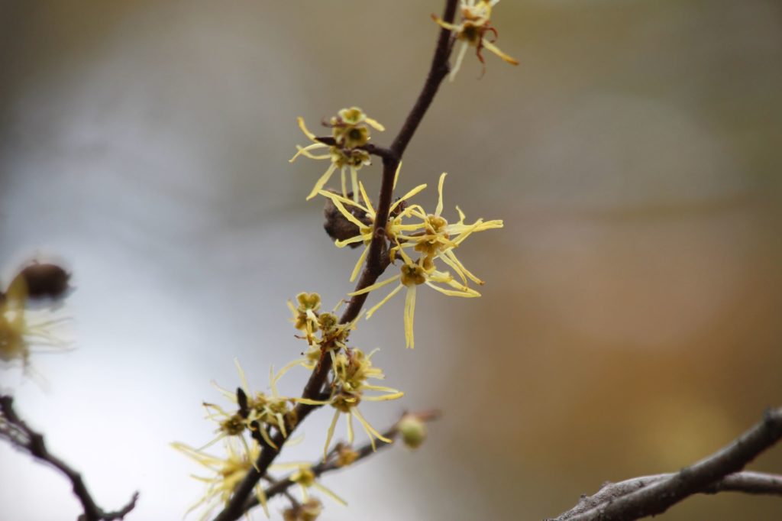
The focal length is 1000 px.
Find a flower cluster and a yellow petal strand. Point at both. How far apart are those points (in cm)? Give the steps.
Flower cluster: pixel (421, 243), depth ~ 23.1 cm
Yellow petal strand: pixel (409, 316), depth ~ 23.2 cm
Difference in the image plane ~ 1.7 cm
Depth difference = 23.2 - 23.1 = 0.1 cm
Distance = sqrt(difference in the image plane**2 + depth difference**2) = sqrt(1.7**2 + 0.1**2) = 1.7 cm
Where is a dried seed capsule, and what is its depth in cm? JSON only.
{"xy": [45, 281], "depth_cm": 22.1}
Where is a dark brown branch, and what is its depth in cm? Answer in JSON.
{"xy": [334, 461], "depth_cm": 22.4}
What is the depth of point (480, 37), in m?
0.201
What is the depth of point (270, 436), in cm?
22.4
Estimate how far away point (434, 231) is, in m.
0.233
